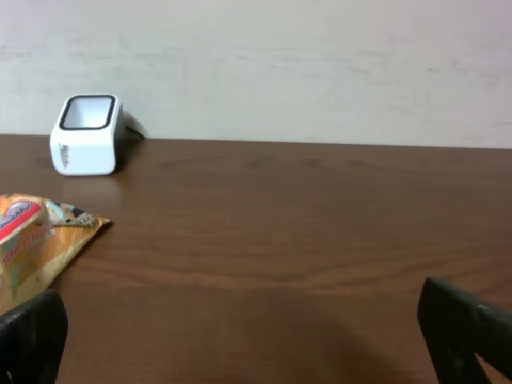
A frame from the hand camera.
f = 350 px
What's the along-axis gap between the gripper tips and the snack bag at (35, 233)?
About 19.1 cm along the axis.

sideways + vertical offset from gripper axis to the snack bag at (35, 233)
Move the gripper 17.9 cm to the left and 9.1 cm down.

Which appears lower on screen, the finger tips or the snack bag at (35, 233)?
The finger tips are lower in the image.

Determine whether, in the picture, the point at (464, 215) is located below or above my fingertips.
In the picture, the point at (464, 215) is above the fingertips.

